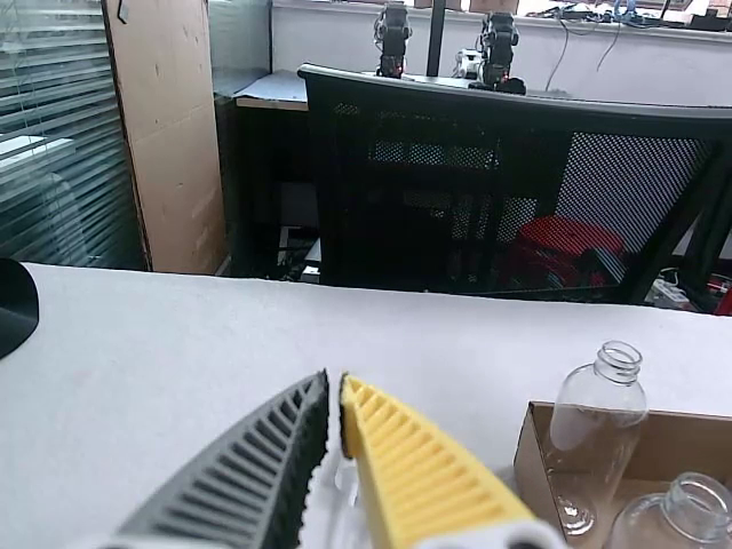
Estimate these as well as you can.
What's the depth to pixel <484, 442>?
Looks like 381 millimetres.
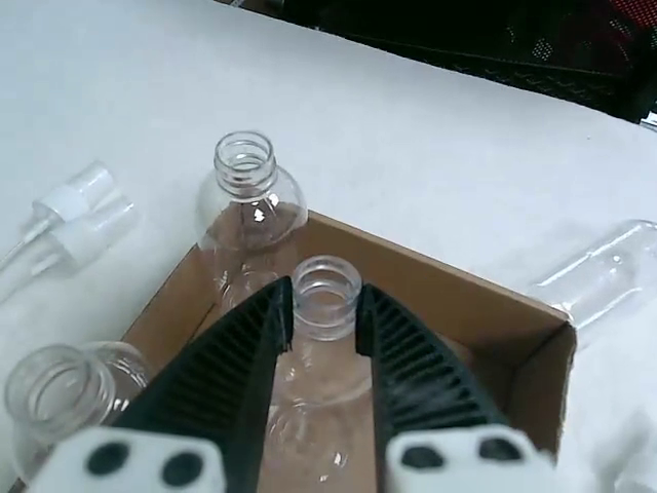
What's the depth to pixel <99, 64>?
Looks like 360 millimetres.
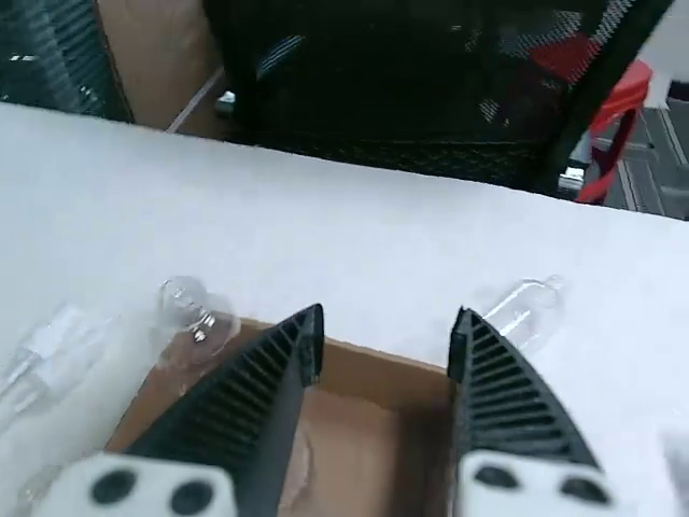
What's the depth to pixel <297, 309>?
Looks like 346 millimetres.
